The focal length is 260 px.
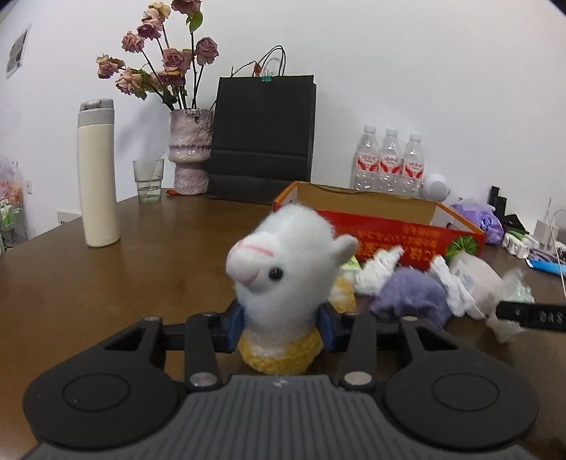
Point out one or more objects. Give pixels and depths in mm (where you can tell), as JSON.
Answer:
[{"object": "black paper bag", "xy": [263, 138], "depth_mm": 592}, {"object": "flower vase", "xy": [189, 152], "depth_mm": 631}, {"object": "cream thermos", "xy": [97, 177], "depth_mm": 305}, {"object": "glass", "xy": [148, 180]}]

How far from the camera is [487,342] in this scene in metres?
0.192

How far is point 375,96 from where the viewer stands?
0.601 metres

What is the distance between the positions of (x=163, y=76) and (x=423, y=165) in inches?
27.79

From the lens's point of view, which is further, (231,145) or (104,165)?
(231,145)

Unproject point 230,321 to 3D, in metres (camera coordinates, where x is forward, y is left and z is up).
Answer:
(0.108, 0.022, -0.036)

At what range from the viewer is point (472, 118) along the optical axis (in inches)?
21.69

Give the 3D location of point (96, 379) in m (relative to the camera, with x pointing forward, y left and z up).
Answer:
(0.049, 0.048, -0.037)

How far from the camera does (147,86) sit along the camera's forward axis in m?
0.539

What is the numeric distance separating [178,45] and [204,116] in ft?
1.103

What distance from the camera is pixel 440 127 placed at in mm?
586

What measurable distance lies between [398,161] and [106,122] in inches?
24.76

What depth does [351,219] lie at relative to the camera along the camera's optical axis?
13.16 inches

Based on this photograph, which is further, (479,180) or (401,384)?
(479,180)

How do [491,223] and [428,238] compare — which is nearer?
[428,238]

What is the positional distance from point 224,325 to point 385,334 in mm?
66

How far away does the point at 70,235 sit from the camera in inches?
14.39

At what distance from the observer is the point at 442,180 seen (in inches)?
22.88
